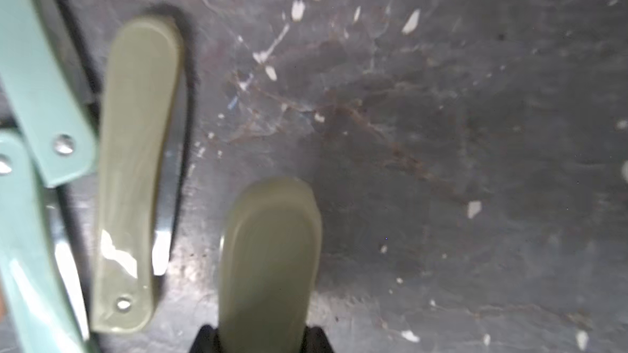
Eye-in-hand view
What would you say the width of the glossy olive-green fruit knife seen at (145, 83) is? Tell me briefly.
Looks like 2.6 cm.
Estimate depth: the glossy olive-green fruit knife seen at (145, 83). Tell me briefly.
Around 11.3 cm.
Work out how long the glossy olive-green fruit knife seen at (145, 83) is. Tell me briefly.
Somewhere around 9.9 cm.
